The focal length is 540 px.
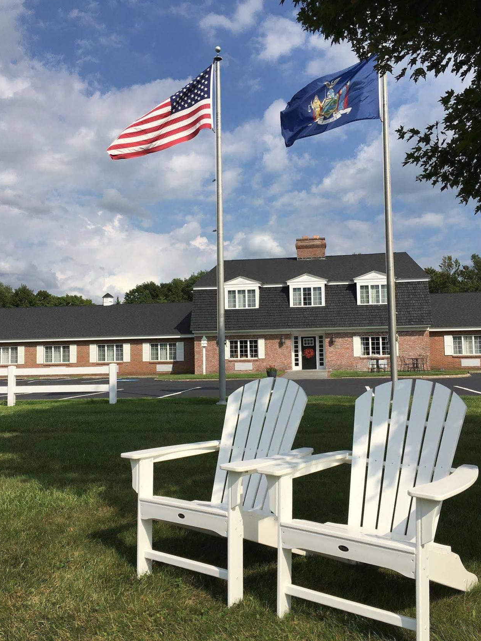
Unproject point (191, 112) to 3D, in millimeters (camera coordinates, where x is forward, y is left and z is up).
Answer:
(12845, 1161, 4892)

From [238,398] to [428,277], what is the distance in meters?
28.0

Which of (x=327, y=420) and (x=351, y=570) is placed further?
(x=327, y=420)

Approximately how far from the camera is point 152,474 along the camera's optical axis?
359cm

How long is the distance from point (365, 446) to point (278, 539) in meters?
0.90

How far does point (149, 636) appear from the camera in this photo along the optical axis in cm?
270

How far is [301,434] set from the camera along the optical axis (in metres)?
8.03

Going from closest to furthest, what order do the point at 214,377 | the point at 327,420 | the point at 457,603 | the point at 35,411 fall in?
the point at 457,603 → the point at 327,420 → the point at 35,411 → the point at 214,377

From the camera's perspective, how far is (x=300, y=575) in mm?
3395

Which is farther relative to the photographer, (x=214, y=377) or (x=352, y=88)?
(x=214, y=377)

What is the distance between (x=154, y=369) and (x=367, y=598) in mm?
31002

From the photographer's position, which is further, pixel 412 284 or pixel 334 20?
pixel 412 284

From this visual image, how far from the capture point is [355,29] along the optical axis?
14.1ft

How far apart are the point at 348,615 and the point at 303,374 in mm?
25507

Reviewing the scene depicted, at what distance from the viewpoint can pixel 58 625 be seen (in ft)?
9.25

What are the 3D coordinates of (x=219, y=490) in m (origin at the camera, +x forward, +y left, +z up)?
(4.02, 0.15, -1.26)

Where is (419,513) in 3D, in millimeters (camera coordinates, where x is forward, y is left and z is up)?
(2543, -841, -908)

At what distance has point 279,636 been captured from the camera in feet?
8.84

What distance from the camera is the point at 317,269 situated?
32.9 metres

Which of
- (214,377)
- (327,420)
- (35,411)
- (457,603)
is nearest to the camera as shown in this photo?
(457,603)

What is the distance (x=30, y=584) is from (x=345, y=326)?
27640mm

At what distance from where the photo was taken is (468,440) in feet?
23.7

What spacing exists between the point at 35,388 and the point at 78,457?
7.44 meters
